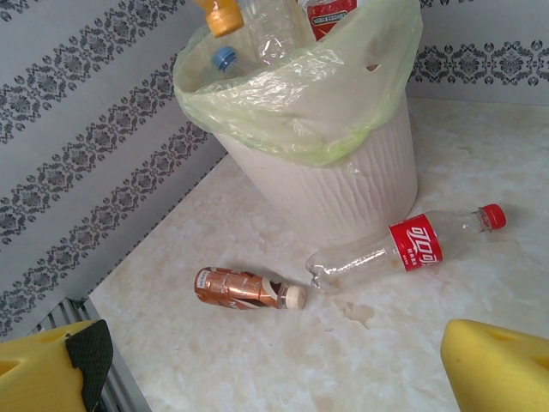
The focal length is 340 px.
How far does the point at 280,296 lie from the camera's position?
460 millimetres

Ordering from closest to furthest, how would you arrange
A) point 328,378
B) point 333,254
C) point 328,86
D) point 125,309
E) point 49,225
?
point 328,86
point 328,378
point 333,254
point 125,309
point 49,225

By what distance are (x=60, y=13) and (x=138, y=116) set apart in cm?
22.0

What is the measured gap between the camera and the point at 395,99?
0.330 m

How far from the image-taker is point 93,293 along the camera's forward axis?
71.4 cm

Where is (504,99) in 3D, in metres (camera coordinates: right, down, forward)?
(0.374, -0.178, 0.542)

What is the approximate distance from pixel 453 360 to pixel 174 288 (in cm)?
58.1

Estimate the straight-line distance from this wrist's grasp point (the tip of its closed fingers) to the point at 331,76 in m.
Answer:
0.238

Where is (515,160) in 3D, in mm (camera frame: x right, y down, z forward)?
(340, -69, 470)

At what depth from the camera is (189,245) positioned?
674 millimetres

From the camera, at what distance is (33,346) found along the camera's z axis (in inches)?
2.92

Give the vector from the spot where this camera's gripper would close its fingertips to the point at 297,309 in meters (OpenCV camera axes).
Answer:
(0.030, 0.100, 0.365)

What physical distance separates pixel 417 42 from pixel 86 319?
29.51 inches

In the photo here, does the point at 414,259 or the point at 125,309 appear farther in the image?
the point at 125,309

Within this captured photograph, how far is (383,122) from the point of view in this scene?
0.334m

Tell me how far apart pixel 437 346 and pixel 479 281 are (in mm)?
92

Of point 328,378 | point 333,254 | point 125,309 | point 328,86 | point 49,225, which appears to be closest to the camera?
point 328,86

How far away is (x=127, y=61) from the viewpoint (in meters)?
0.694

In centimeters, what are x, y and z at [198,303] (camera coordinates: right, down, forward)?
(-12.7, 15.7, 56.4)

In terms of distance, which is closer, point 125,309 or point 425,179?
point 425,179

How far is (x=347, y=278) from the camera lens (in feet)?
1.486

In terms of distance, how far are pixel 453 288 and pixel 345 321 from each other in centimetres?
13.6

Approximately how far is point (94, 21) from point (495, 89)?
726 millimetres

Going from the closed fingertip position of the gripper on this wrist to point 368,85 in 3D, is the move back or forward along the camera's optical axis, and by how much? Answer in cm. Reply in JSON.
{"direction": "forward", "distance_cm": 20.6}

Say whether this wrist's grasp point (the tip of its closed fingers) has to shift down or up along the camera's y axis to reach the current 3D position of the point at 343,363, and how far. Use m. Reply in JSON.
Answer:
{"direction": "down", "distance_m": 0.148}

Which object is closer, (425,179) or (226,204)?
(425,179)

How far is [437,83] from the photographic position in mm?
601
